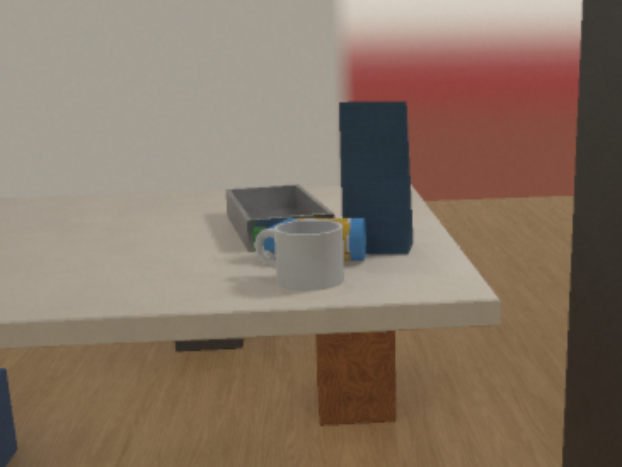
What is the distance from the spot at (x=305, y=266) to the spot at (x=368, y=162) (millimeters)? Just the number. 189
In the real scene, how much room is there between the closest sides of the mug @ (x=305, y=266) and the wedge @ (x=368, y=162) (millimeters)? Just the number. 86
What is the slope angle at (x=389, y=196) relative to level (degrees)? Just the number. 90
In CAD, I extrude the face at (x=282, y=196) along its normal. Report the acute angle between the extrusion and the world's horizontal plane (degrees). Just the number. 0
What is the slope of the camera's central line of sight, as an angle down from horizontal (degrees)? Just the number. 13
